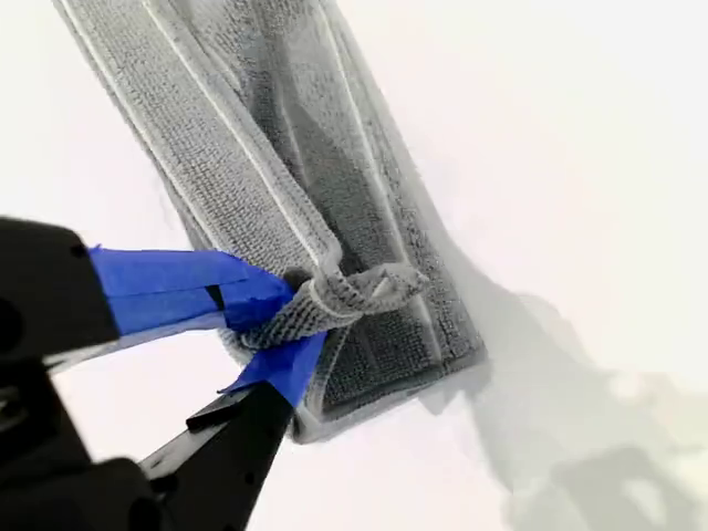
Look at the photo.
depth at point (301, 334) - 13 centimetres
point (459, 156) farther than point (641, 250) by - 3 centimetres
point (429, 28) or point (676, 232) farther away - Point (429, 28)
